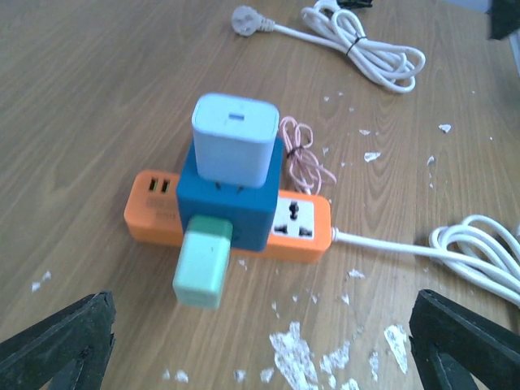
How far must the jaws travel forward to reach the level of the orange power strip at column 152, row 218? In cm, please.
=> 13.4 cm
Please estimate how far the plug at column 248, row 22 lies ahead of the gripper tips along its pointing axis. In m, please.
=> 0.391 m
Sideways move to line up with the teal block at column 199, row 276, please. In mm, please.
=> Left by 33 mm
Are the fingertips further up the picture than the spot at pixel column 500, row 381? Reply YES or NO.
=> YES
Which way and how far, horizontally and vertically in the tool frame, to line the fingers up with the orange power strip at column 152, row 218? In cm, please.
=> Left by 7.9 cm; down by 4.3 cm
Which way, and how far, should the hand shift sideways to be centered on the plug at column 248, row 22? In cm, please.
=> Left by 1.5 cm
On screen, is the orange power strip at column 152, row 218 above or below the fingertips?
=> Above
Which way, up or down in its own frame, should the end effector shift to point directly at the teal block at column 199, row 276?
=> Down
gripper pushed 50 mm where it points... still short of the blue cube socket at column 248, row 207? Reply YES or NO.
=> YES
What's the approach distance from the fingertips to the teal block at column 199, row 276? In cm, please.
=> 6.5 cm
